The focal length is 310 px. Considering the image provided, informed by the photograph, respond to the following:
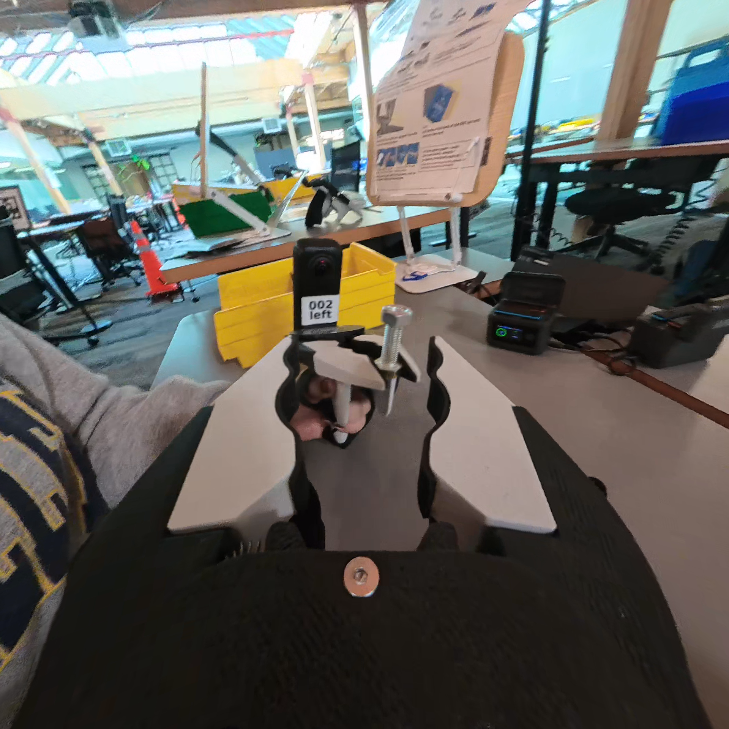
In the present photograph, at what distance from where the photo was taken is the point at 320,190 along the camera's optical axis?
827mm

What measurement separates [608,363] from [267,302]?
1.441 ft

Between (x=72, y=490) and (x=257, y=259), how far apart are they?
58.2 cm

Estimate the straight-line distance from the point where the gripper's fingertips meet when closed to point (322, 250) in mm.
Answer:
154

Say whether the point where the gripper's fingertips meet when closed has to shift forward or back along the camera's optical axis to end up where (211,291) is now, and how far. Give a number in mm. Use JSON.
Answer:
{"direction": "forward", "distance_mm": 2984}

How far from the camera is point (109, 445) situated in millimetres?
276

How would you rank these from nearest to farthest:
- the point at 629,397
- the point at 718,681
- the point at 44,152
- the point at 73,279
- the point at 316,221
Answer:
the point at 718,681 → the point at 629,397 → the point at 316,221 → the point at 73,279 → the point at 44,152

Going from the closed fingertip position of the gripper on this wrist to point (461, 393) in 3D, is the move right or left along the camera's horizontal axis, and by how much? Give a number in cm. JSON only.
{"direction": "right", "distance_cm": 3.1}

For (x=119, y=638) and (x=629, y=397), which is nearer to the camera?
(x=119, y=638)

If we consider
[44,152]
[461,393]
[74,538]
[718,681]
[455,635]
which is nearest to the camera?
[455,635]

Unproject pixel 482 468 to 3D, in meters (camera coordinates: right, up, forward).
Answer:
(0.028, -0.025, 0.073)

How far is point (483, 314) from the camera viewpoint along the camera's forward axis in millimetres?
520

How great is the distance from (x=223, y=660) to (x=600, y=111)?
4935 mm

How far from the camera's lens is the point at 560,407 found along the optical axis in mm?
326

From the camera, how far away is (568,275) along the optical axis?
51.5cm

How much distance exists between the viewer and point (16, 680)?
0.18 m

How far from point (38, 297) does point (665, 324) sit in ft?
10.69

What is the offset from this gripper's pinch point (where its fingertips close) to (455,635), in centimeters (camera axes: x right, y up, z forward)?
(1.3, -5.2, -11.0)

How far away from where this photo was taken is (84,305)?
342.8cm

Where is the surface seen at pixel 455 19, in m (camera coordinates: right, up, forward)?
(0.178, 0.678, 0.600)

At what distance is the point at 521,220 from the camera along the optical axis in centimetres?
200.1

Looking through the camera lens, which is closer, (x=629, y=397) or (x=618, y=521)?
(x=618, y=521)

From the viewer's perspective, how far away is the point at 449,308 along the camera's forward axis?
0.56m

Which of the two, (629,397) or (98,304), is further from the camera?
(98,304)

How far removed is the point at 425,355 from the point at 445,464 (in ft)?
1.25

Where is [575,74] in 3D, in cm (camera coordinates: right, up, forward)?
(231.1, 317.6, 335.1)

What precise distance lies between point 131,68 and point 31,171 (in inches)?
90.52
